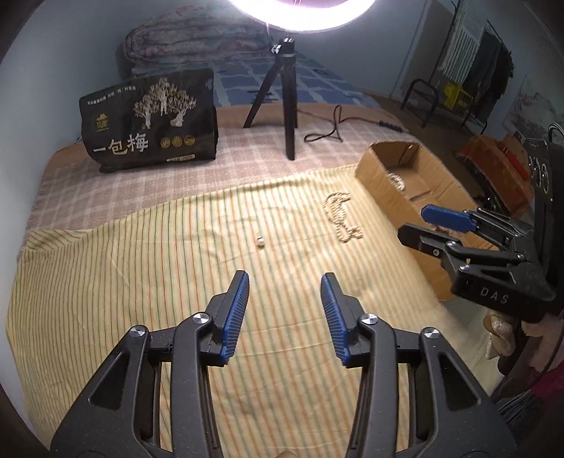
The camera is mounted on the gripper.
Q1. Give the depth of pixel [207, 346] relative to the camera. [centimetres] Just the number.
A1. 6.3

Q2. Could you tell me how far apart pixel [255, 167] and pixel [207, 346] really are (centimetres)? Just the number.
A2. 29.6

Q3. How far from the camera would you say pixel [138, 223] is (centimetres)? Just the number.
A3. 24.1

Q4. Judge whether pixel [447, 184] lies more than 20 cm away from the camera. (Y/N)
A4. Y

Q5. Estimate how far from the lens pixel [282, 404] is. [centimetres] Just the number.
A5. 15.4

